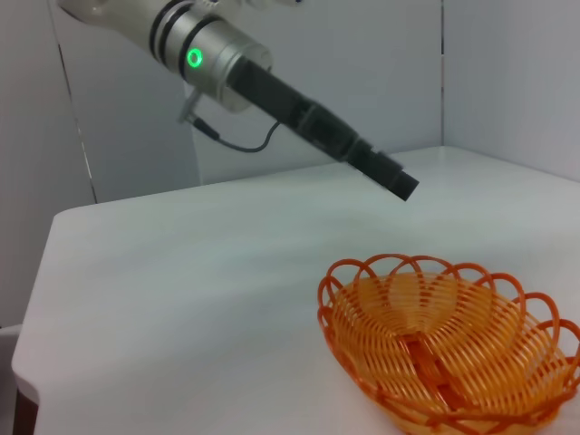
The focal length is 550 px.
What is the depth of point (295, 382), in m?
0.327
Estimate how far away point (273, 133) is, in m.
0.809
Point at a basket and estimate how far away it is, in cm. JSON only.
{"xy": [454, 357], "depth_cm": 32.0}
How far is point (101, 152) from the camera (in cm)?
104.1
